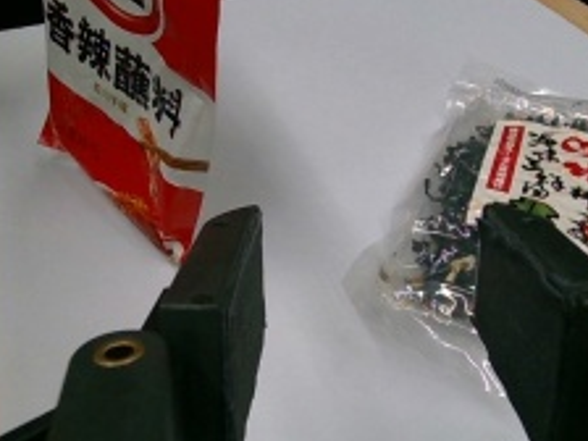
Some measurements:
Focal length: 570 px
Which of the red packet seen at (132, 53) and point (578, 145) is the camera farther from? point (578, 145)
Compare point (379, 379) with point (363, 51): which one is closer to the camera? point (379, 379)
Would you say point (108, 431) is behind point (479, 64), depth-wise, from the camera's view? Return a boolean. false
